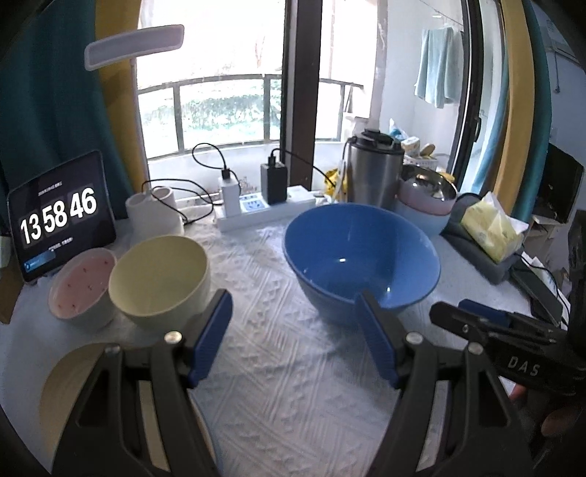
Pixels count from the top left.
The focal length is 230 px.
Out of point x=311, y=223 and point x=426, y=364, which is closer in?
Point x=426, y=364.
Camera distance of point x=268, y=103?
136.1 cm.
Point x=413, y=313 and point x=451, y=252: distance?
17.8 cm.
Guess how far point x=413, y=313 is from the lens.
23.8 cm.
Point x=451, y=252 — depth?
33.1 cm.
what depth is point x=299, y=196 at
42.9 cm.
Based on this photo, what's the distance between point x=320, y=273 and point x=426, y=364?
22.4 cm.
